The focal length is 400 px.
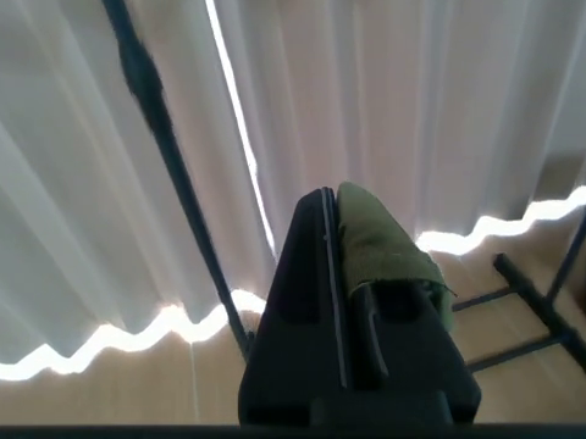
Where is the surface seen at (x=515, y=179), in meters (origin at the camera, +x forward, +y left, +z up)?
(1.118, -0.639, 0.115)

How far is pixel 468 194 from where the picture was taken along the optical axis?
1.094 m

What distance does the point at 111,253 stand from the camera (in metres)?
0.926

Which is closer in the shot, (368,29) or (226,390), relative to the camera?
(368,29)

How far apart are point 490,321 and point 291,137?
70.9 centimetres

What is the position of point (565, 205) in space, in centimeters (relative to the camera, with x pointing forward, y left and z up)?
(123.4, -86.9, 4.5)

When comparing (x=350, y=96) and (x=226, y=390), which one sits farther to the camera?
(x=226, y=390)

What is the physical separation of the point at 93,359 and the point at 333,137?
2.969ft

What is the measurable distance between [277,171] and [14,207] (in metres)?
0.544

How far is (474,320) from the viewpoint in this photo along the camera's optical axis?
1.039m

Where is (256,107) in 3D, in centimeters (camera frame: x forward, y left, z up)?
(78.0, 7.0, 22.0)

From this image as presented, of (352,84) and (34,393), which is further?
(34,393)

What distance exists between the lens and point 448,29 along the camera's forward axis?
80.1 centimetres

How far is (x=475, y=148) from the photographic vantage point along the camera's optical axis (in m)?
0.997

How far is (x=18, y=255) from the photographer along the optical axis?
0.889 m

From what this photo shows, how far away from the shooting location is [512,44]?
842 millimetres

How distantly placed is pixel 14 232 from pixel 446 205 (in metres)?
1.066

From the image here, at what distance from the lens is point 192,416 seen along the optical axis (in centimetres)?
96.6

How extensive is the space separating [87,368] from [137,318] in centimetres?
20.5

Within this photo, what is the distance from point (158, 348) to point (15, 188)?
1.851 feet

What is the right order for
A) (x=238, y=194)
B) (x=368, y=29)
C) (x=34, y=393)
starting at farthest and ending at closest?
(x=34, y=393)
(x=238, y=194)
(x=368, y=29)

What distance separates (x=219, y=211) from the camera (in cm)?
93.9

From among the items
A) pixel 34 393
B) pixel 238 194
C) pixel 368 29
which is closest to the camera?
pixel 368 29
